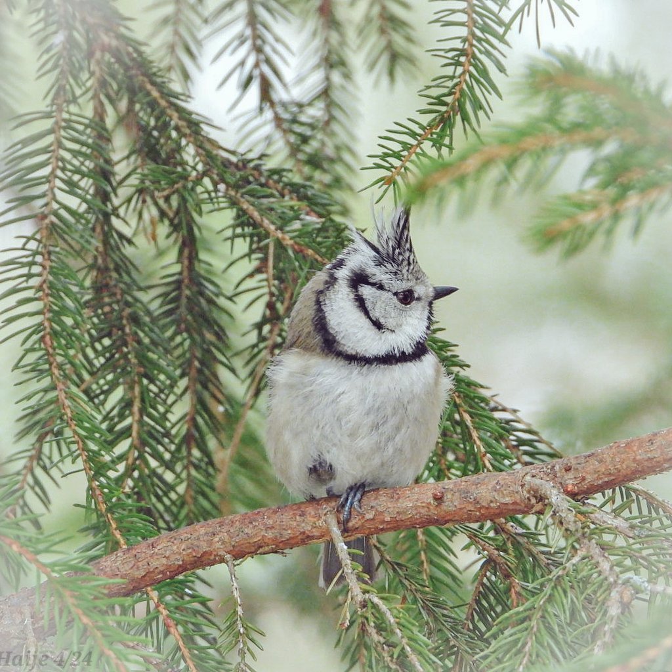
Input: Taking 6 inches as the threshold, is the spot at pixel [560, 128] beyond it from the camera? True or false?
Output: True
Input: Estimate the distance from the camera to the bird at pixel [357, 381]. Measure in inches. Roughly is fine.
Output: 14 inches
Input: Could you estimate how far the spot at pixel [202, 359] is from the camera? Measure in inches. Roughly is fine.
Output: 14 inches
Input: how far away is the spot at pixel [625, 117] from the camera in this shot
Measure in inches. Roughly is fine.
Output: 14 inches
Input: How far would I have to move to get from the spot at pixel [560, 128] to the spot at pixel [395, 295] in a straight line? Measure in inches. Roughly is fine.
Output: 3 inches
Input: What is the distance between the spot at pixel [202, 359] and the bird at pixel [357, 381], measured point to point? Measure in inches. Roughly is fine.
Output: 2 inches
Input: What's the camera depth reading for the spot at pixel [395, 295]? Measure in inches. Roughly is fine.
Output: 15 inches
